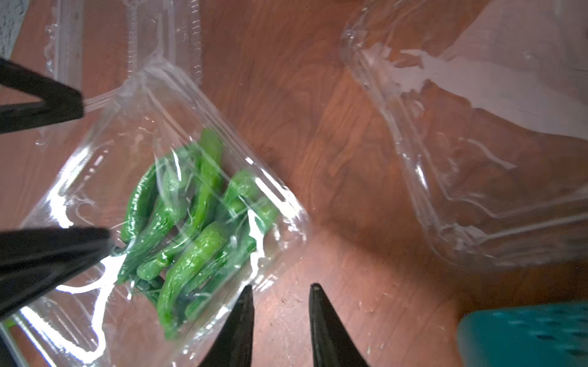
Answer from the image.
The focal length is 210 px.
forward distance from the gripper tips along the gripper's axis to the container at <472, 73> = 81 mm.
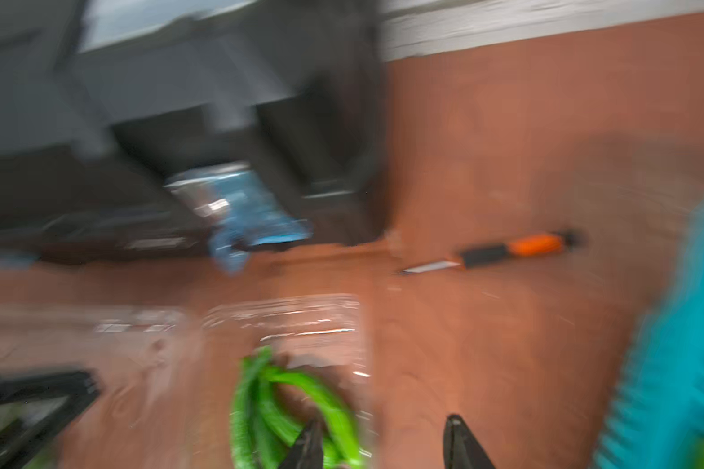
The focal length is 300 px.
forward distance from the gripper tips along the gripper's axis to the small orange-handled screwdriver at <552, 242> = 151 mm.
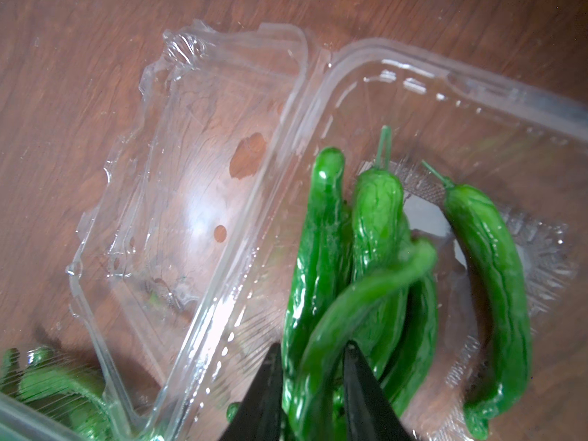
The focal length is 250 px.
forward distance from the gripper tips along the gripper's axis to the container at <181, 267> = 59 mm.
